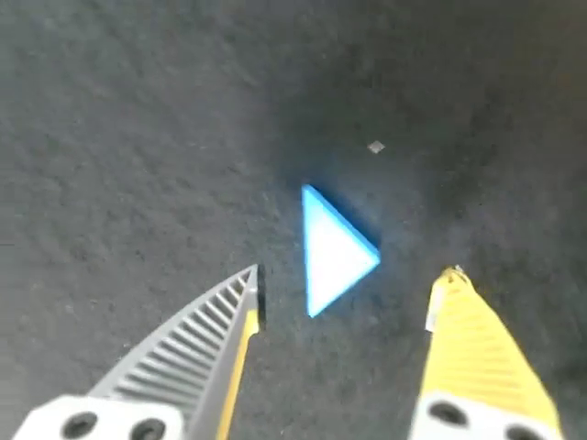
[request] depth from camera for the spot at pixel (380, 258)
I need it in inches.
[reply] It's 5.9 in away.
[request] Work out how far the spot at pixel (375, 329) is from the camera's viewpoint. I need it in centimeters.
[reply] About 15.9 cm from the camera.
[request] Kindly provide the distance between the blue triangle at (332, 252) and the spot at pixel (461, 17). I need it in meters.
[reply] ~0.081 m
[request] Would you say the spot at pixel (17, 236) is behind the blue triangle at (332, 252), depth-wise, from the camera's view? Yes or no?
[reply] yes
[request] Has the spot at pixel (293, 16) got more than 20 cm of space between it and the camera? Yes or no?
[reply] no
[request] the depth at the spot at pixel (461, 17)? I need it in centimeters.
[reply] The camera is 12.1 cm from the spot at pixel (461, 17).
